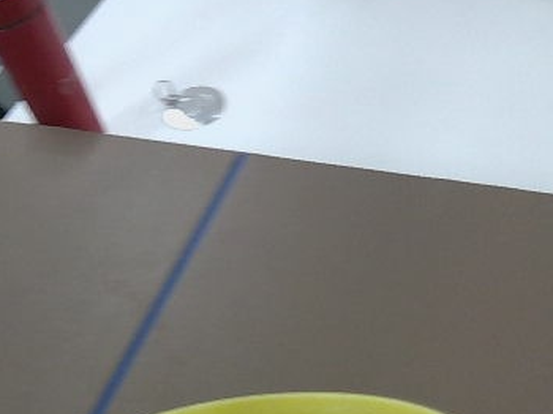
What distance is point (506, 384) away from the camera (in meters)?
0.448

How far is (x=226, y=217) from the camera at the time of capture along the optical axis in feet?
1.896

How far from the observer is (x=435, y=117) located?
2.370ft

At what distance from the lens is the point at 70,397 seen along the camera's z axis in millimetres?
498

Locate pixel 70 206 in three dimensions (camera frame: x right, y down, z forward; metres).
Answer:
(-0.178, -0.001, 0.622)

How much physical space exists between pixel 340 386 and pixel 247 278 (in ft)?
0.363

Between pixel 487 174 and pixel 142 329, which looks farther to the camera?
pixel 487 174

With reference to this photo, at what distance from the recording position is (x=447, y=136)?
0.703 m

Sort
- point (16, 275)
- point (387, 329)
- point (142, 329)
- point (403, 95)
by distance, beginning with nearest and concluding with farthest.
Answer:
point (387, 329) → point (142, 329) → point (16, 275) → point (403, 95)

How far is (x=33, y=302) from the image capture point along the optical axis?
559 millimetres

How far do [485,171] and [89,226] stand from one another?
35.0 cm

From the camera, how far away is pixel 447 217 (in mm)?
537

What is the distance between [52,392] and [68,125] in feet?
1.000

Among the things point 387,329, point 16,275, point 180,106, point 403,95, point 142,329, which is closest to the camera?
point 387,329

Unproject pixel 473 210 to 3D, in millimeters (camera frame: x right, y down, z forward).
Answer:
(140, 3, 536)

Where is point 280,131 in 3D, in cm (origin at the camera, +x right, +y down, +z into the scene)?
(0.4, -7.6, 74.0)

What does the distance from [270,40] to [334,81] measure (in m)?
0.112

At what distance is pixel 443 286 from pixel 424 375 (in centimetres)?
6.7

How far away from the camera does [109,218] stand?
60.3cm

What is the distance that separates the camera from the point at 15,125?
2.338ft

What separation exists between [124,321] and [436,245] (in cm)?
23.1

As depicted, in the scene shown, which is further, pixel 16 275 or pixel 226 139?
pixel 226 139

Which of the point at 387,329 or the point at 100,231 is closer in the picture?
the point at 387,329
